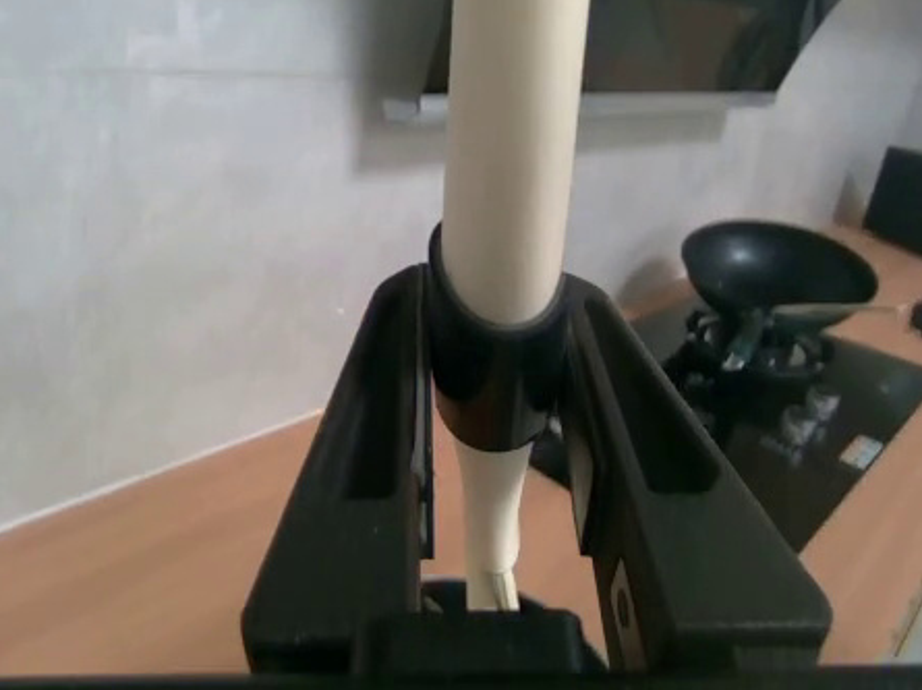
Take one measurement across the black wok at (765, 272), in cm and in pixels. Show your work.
Physical span ≈ 25.7 cm
Opposite edges: (683, 254), (873, 296)
Span in the image = √((873 - 683)² + (296 - 254)²) = 195 px
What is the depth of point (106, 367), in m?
0.599
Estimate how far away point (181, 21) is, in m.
0.535
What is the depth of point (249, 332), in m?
0.691
